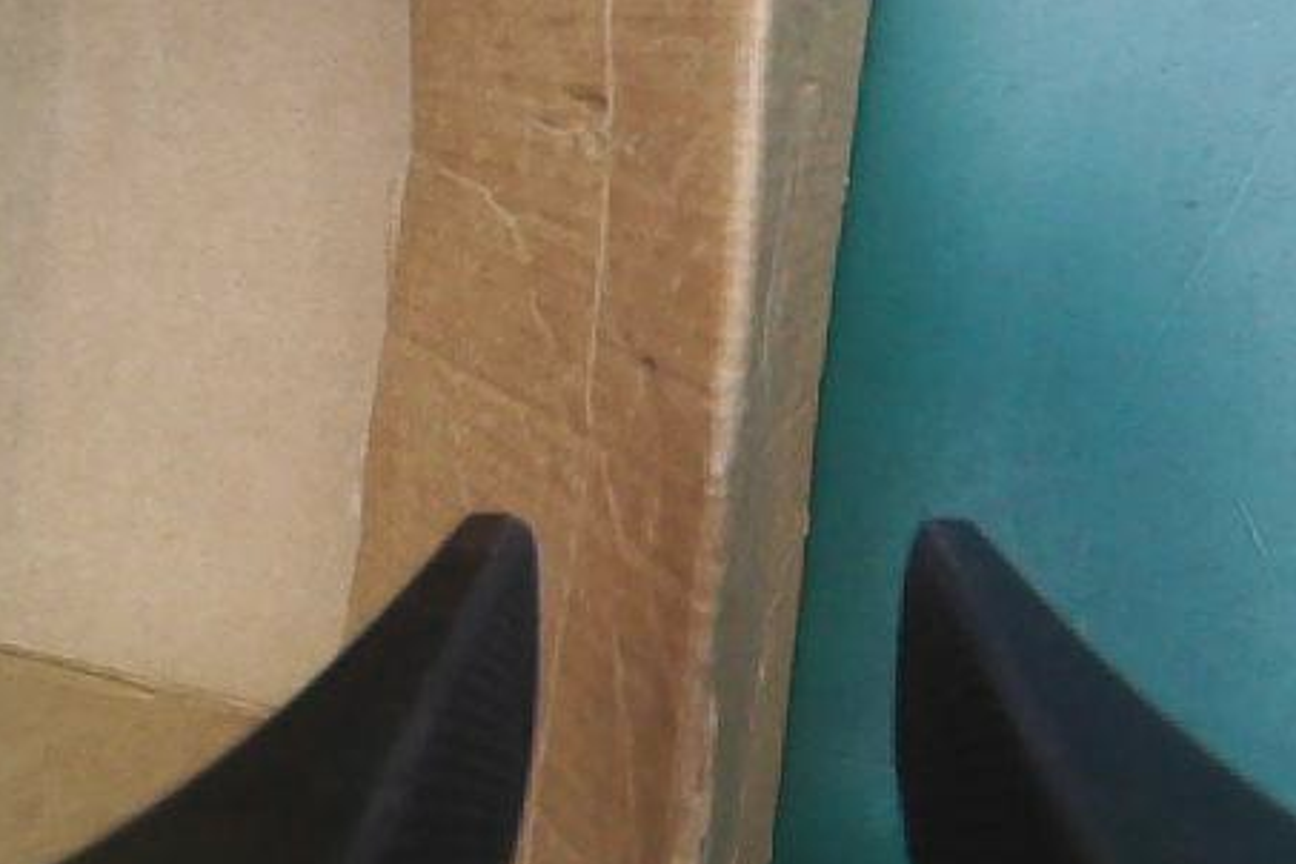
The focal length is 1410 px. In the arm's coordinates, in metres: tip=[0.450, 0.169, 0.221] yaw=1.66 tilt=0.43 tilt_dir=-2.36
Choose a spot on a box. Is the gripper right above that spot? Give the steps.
Box: pixel (218, 270)
Where the gripper would land: (920, 398)
Gap right in the picture ~ -0.144 m
Gap up in the picture ~ 0.019 m
Picture right, in the arm's axes = (cos(yaw), sin(yaw)) = (cos(1.66), sin(1.66)) = (-0.089, 0.996)
Picture up, in the arm's axes = (-sin(yaw), cos(yaw)) = (-0.996, -0.089)
Move = gap right * picture right + gap up * picture up = -0.144 * (-0.089, 0.996) + 0.019 * (-0.996, -0.089) = (-0.006, -0.145) m
New position = tip + move = (0.450, 0.169) + (-0.006, -0.145) = (0.444, 0.024) m
Length of the move = sqrt((-0.006)**2 + (-0.145)**2) = 0.145 m
Lined up (within 0.02 m)? 0.145 >= 0.02, so no
